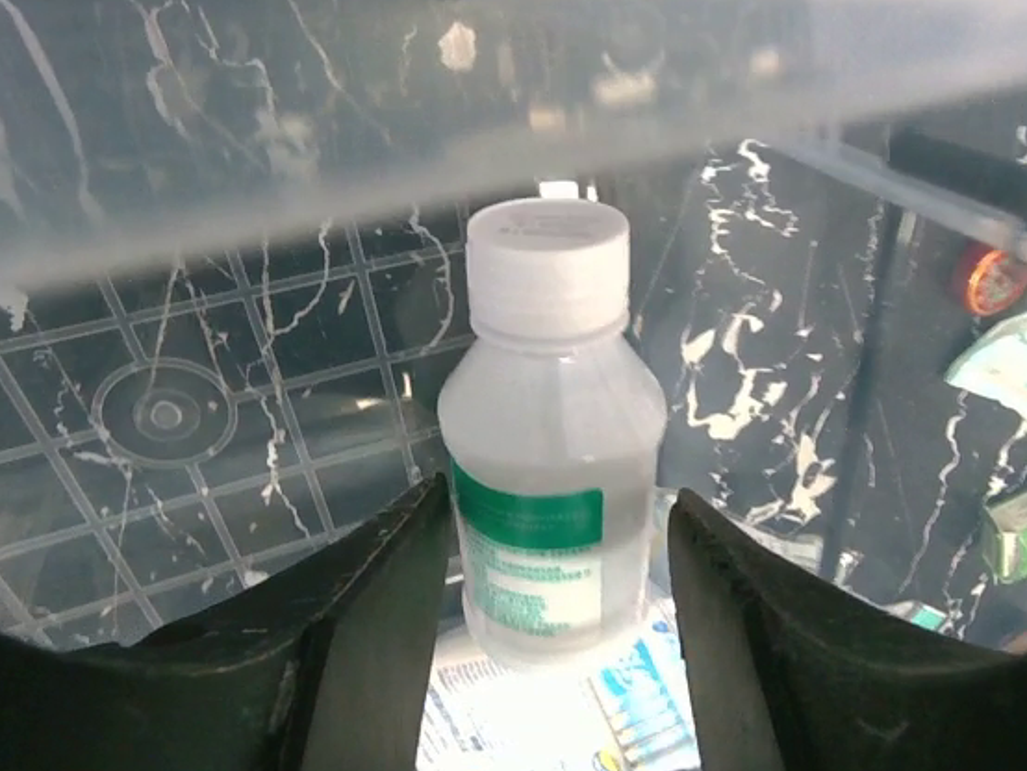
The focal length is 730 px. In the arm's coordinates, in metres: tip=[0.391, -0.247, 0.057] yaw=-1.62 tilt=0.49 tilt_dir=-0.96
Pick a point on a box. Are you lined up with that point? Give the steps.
Box: at (264, 139)
Where the gripper would land: (556, 496)
Offset right in the image ≈ -0.040 m
Offset up in the image ≈ 0.067 m
Image right, in the arm's axes = (cos(yaw), sin(yaw)) = (cos(-1.62), sin(-1.62)) = (-0.049, -0.999)
Image up, in the arm's axes = (-sin(yaw), cos(yaw)) = (0.999, -0.049)
Move = offset right · image right + offset up · image up = -0.040 · (-0.049, -0.999) + 0.067 · (0.999, -0.049) = (0.069, 0.037) m
Target = tip + move = (0.391, -0.247) + (0.069, 0.037) = (0.460, -0.210) m
Distance to move = √(0.069² + 0.037²) = 0.078 m
Lined up (within 0.02 m)? 0.078 ≥ 0.02, so no
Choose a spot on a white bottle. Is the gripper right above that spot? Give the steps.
White bottle: at (542, 455)
Where the gripper would land: (556, 496)
Offset right in the image ≈ -0.006 m
Offset up in the image ≈ 0.018 m
Image right, in the arm's axes = (cos(yaw), sin(yaw)) = (cos(-1.62), sin(-1.62)) = (-0.049, -0.999)
Image up, in the arm's axes = (-sin(yaw), cos(yaw)) = (0.999, -0.049)
Move = offset right · image right + offset up · image up = -0.006 · (-0.049, -0.999) + 0.018 · (0.999, -0.049) = (0.018, 0.005) m
Target = tip + move = (0.391, -0.247) + (0.018, 0.005) = (0.409, -0.242) m
Distance to move = √(0.018² + 0.005²) = 0.019 m
Lined up (within 0.02 m)? 0.019 < 0.02, so yes
